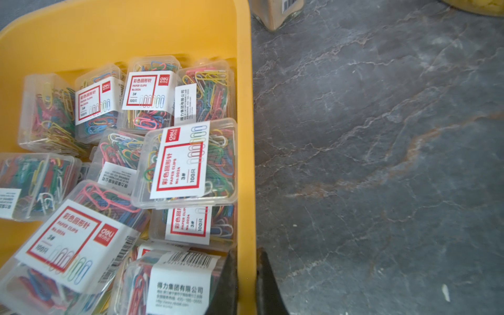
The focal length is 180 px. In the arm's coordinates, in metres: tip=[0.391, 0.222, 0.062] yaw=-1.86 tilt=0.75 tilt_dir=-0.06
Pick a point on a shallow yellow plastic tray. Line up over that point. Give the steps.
Shallow yellow plastic tray: pixel (72, 36)
Going straight down, the gripper lands at: (247, 257)
Error right in the image: about -0.157 m
Error up in the image: about 0.159 m
Image right, in the arm's axes = (cos(yaw), sin(yaw)) = (cos(-1.86), sin(-1.86)) = (-0.285, -0.958)
Image up, in the arm's axes = (-sin(yaw), cos(yaw)) = (0.958, -0.285)
Move = error right * image right + error up * image up = -0.157 * (-0.285, -0.958) + 0.159 * (0.958, -0.285) = (0.197, 0.105) m
New position = tip + move = (0.391, 0.222) + (0.197, 0.105) = (0.588, 0.327) m
Length of the move = sqrt(0.197^2 + 0.105^2) = 0.223 m
Lined up before moving (within 0.02 m)? 0.223 >= 0.02, so no
